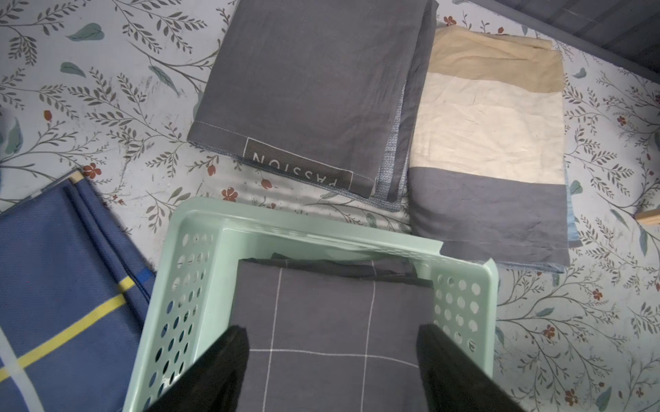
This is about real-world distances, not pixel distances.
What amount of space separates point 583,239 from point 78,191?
587 millimetres

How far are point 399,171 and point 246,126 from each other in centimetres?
17.1

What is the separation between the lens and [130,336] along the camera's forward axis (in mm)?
198

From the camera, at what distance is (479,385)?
0.205ft

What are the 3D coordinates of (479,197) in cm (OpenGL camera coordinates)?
(17.5, 0.9, -26.9)

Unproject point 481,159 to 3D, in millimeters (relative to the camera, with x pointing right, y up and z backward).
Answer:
(182, 51, -276)

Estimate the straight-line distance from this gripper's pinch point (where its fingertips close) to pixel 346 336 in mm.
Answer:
126

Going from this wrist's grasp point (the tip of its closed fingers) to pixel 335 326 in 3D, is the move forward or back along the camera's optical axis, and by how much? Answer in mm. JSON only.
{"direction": "forward", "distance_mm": 110}

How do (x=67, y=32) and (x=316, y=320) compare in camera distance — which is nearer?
(x=316, y=320)

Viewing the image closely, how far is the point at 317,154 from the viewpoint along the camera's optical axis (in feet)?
0.793

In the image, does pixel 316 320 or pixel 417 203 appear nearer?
pixel 316 320

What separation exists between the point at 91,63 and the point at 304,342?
330 millimetres

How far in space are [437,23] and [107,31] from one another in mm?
388

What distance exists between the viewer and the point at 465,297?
0.701 ft

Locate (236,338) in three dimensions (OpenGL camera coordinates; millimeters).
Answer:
(-35, -47, -86)

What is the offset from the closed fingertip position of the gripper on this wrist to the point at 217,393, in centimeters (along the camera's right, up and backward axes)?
(-3.5, -0.5, 2.3)

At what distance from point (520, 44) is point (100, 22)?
496mm

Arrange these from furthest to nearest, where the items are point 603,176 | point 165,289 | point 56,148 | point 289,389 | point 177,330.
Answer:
point 603,176
point 56,148
point 289,389
point 177,330
point 165,289

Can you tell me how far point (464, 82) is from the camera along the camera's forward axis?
0.921 feet

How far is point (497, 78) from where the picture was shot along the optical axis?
11.23 inches

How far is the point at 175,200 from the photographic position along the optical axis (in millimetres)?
233

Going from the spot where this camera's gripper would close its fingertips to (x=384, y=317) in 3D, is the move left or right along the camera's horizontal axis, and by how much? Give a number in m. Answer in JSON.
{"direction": "right", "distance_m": 0.050}

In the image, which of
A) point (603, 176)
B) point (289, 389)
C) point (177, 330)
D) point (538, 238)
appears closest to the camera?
point (177, 330)

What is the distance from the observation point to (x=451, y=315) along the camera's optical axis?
229mm

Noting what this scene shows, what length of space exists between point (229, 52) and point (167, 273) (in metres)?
0.210

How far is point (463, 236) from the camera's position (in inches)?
10.05

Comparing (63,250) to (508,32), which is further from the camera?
(508,32)
